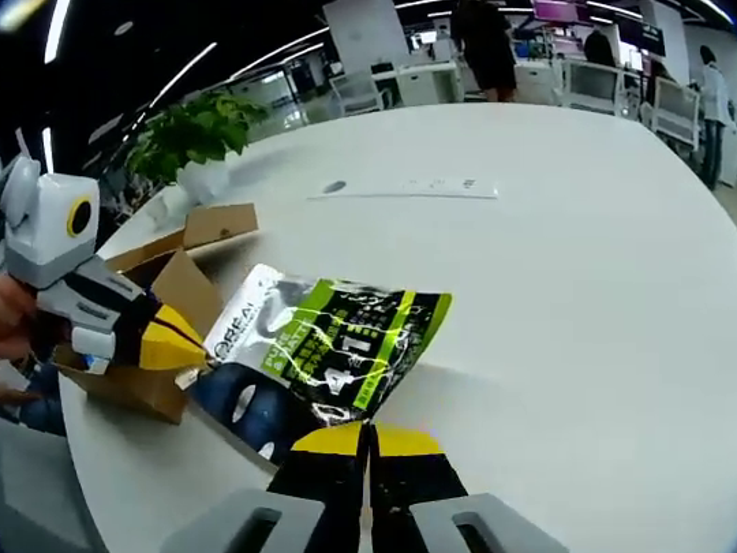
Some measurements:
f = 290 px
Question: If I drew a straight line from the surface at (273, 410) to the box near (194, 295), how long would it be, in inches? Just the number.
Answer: 7.2

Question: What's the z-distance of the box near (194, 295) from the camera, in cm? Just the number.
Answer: 25.8

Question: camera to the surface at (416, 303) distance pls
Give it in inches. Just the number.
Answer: 6.2

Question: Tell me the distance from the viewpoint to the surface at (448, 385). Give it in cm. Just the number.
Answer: 17.4

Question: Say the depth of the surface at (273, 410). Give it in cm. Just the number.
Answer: 13.6

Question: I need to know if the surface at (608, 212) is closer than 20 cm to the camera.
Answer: No.

